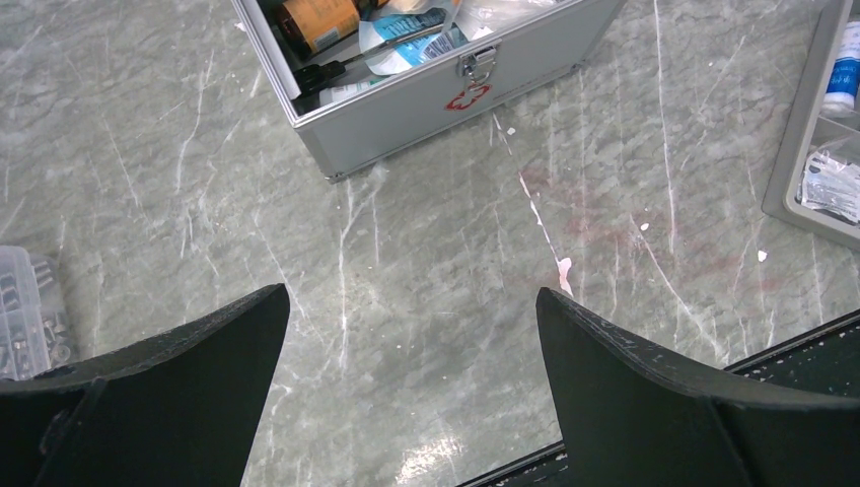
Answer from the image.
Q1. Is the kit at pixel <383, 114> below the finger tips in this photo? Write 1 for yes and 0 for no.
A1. 0

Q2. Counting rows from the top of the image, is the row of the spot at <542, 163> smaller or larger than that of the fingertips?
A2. smaller

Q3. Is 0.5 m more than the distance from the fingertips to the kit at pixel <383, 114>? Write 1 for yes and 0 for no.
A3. 1

